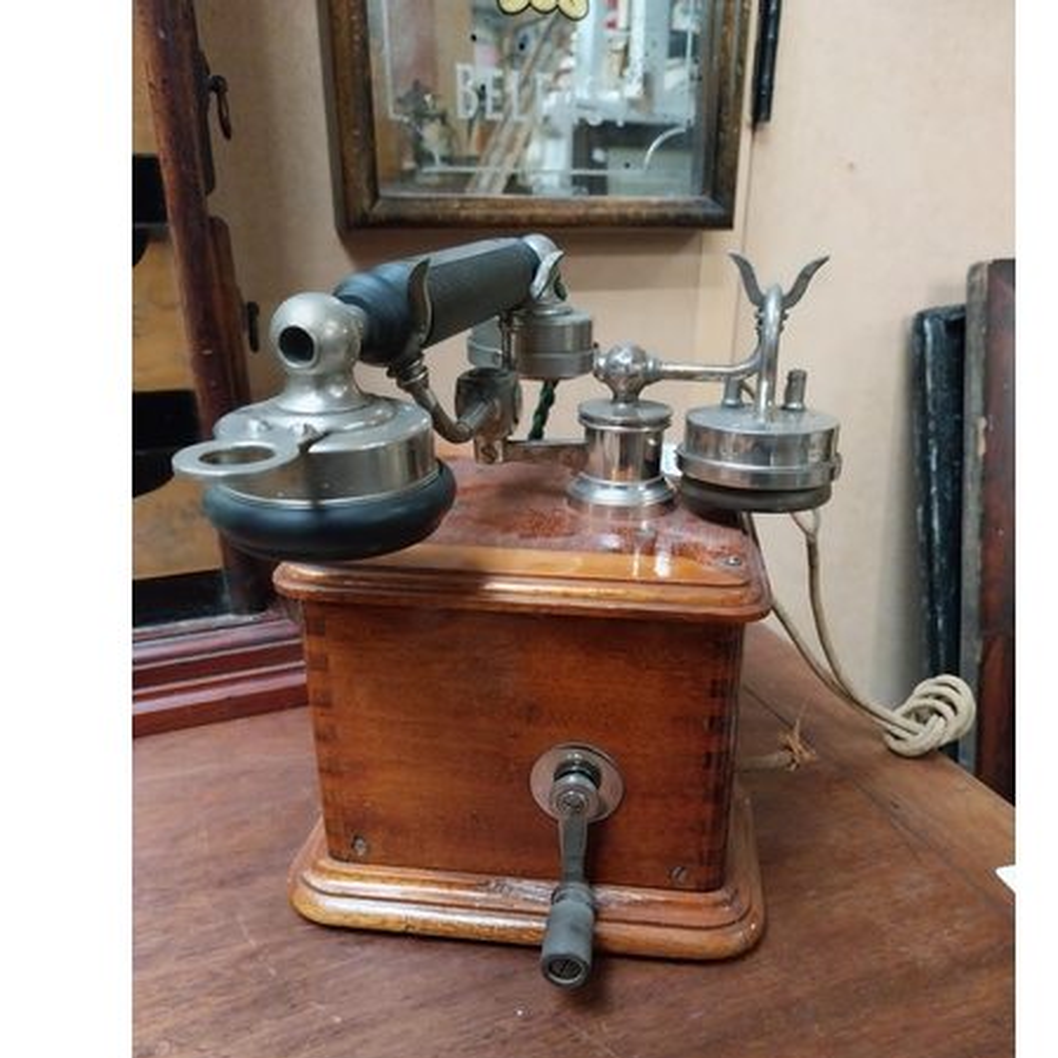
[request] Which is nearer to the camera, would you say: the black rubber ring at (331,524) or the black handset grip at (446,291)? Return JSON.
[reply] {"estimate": "black rubber ring"}
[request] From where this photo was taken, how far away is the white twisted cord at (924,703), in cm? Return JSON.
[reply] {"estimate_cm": 67.8}
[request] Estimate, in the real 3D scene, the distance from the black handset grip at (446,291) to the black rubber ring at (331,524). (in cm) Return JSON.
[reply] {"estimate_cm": 12.0}
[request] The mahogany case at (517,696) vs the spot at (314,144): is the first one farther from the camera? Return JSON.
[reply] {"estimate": false}
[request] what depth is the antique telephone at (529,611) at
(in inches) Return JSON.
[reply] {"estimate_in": 18.7}
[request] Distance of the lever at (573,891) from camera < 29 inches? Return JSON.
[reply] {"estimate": true}
